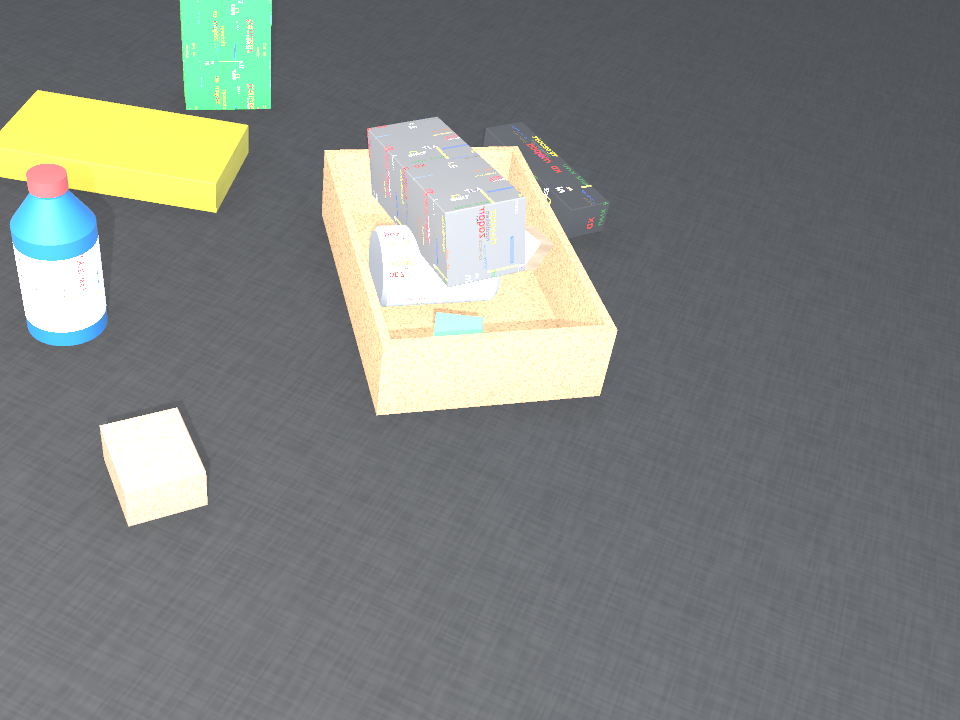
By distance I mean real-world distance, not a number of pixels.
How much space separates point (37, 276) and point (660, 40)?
1001 millimetres

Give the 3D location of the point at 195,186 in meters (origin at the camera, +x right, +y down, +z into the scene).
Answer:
(-0.281, -0.172, 1.090)

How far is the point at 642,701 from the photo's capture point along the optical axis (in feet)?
2.429

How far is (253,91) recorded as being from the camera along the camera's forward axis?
1.260 m

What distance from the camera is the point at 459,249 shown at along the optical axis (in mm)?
915

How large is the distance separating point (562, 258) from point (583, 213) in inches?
5.66

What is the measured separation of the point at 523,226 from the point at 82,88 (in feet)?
2.054

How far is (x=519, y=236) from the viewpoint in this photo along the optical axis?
3.059ft

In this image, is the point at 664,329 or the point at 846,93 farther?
the point at 846,93

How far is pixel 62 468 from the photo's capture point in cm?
83.0

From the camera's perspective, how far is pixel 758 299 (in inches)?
43.91

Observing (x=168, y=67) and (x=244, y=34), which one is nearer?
(x=244, y=34)

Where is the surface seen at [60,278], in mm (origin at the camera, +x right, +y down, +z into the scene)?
(-338, -66, 887)

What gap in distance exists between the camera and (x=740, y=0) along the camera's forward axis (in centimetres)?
173.0

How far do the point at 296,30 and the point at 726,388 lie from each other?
0.790 metres

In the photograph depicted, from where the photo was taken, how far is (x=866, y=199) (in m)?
1.300

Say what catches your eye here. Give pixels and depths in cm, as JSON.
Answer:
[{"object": "box", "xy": [555, 180], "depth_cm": 116.9}]
